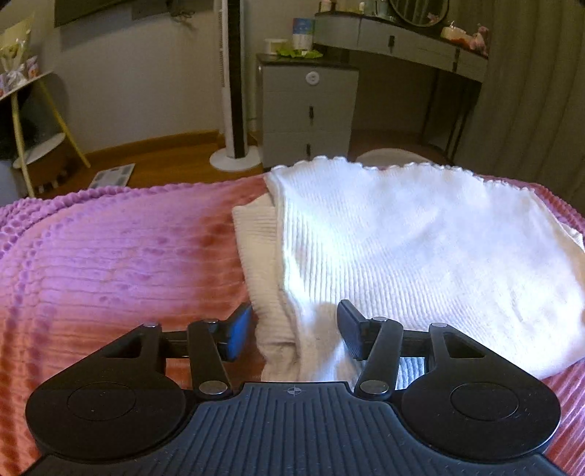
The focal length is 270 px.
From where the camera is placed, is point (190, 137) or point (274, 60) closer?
point (274, 60)

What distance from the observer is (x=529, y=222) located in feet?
0.88

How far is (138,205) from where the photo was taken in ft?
0.85

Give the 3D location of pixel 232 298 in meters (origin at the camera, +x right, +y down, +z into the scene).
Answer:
(-0.043, 0.038, 0.185)

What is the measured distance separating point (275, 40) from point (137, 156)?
3.316 ft

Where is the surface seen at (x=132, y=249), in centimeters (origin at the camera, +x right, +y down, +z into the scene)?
(-14.0, 0.5, 20.9)

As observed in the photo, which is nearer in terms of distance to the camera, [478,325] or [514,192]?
[478,325]

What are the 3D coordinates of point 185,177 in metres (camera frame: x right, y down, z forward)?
(-0.519, -0.316, 1.217)

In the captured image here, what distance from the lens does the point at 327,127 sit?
111.7 cm

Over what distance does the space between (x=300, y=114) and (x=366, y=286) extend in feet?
3.46

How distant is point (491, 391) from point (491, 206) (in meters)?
0.31

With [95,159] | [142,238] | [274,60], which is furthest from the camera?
[95,159]

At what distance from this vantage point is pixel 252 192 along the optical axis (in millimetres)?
281

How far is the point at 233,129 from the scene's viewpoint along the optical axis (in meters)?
1.21

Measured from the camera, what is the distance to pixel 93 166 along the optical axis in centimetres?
133.0

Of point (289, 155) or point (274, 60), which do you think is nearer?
point (274, 60)

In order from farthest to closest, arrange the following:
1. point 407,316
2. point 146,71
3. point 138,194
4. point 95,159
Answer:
point 95,159, point 146,71, point 138,194, point 407,316

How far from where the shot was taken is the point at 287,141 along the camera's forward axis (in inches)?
44.91

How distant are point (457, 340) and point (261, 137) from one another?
3.854ft

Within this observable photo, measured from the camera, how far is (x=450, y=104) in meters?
1.31

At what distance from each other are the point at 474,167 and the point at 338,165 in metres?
1.38

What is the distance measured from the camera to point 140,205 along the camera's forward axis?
0.849 ft

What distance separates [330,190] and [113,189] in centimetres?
29.5
